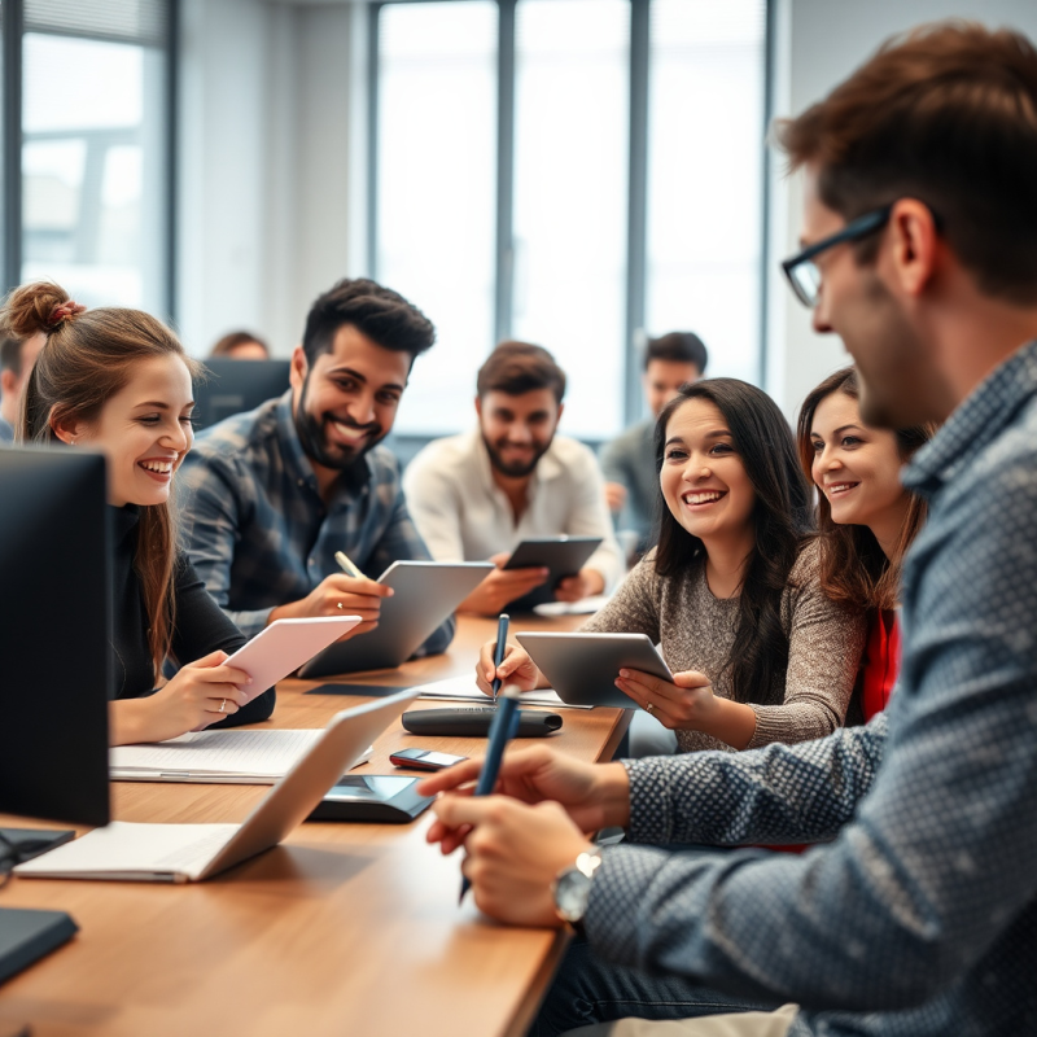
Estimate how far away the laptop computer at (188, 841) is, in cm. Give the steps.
Edge pixels: (25, 877), (412, 693)
Physical size parallel to the image plane ≈ 39.2 cm
Size in pixels = √((412 − 25)² + (877 − 693)²) = 429 px
Focal length ≈ 1200 px
Distance from the camera = focal length × physical size ÷ size in pixels = 1200 × 39.2 ÷ 429 = 109.7 cm
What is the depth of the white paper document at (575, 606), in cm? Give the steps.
Edge pixels: (533, 612), (608, 602)
Physical size parallel to the image plane ≈ 17.9 cm
Size in pixels = √((608 − 533)² + (612 − 602)²) = 76 px
Distance from the camera = focal length × physical size ÷ size in pixels = 1200 × 17.9 ÷ 76 = 282.6 cm
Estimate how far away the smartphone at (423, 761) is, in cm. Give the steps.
Edge pixels: (390, 754), (457, 763)
Physical size parallel to the image plane ≈ 8.2 cm
Size in pixels = √((457 − 390)² + (763 − 754)²) = 68 px
Distance from the camera = focal length × physical size ÷ size in pixels = 1200 × 8.2 ÷ 68 = 144.7 cm
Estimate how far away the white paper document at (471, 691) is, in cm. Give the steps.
Edge pixels: (419, 696), (594, 706)
Physical size parallel to the image plane ≈ 27.4 cm
Size in pixels = √((594 − 419)² + (706 − 696)²) = 175 px
Distance from the camera = focal length × physical size ÷ size in pixels = 1200 × 27.4 ÷ 175 = 187.9 cm
